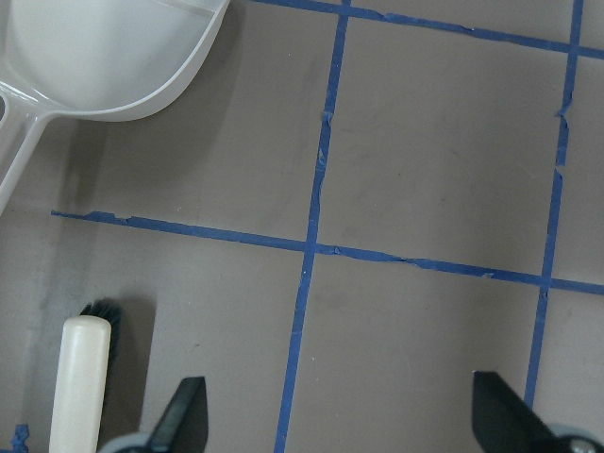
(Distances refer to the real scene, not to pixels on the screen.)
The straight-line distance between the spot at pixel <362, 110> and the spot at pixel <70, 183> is 29 cm.
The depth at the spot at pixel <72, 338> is 37 cm.
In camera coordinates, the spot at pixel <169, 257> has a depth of 42 cm.
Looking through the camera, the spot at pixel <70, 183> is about 42 cm away.
